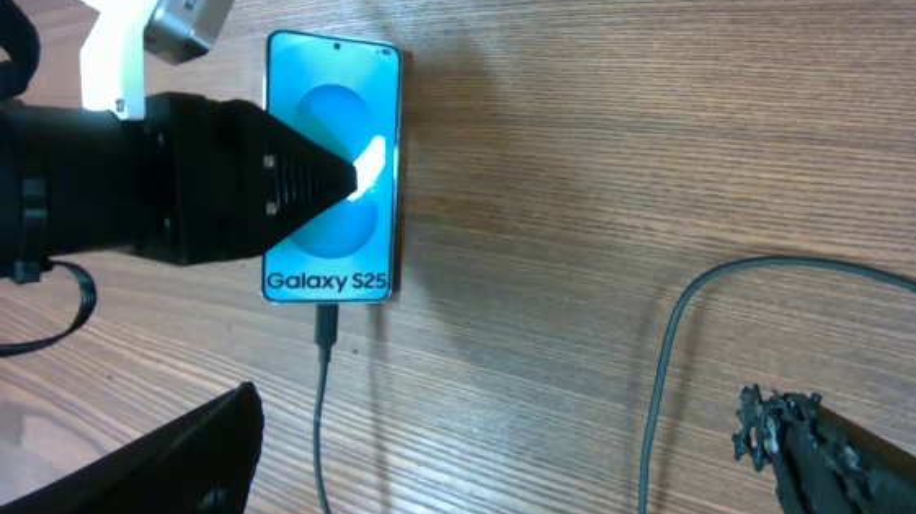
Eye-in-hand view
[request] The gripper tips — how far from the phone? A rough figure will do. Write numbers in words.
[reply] twenty-three centimetres
